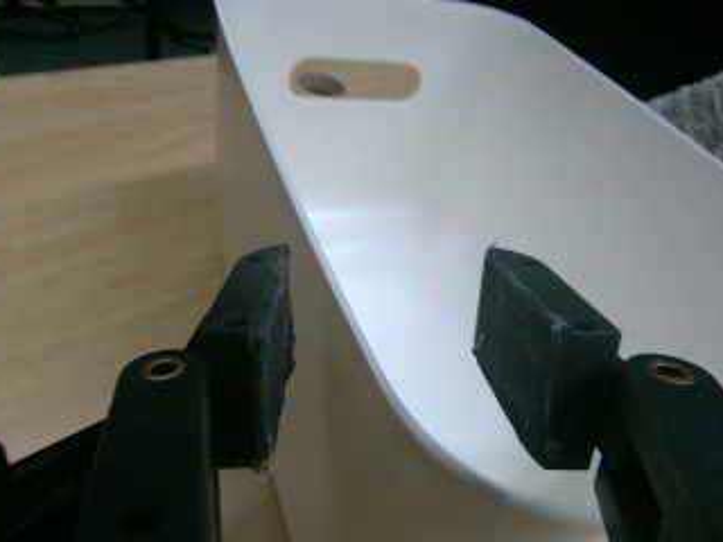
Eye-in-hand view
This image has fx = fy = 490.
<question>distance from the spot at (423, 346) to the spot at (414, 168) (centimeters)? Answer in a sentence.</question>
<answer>Measured point to point, the spot at (423, 346) and the spot at (414, 168) are 12.3 centimetres apart.</answer>
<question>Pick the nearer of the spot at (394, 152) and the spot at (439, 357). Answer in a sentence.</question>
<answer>Comparing the spot at (394, 152) and the spot at (439, 357), the smaller distance from the camera belongs to the spot at (439, 357).</answer>
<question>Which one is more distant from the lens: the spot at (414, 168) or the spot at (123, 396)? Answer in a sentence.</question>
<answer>Between the spot at (414, 168) and the spot at (123, 396), the object deeper in the scene is the spot at (414, 168).</answer>
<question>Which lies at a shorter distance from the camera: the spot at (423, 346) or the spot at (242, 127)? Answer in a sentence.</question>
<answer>Looking at the spot at (423, 346) and the spot at (242, 127), what sits nearer the lens is the spot at (242, 127).</answer>
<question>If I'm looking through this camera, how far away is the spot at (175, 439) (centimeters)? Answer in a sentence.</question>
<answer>The picture puts the spot at (175, 439) at a depth of 5.7 centimetres.</answer>
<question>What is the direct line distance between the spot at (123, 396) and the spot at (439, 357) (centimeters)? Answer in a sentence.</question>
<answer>In the real scene, the spot at (123, 396) and the spot at (439, 357) are separated by 23.1 centimetres, point to point.</answer>
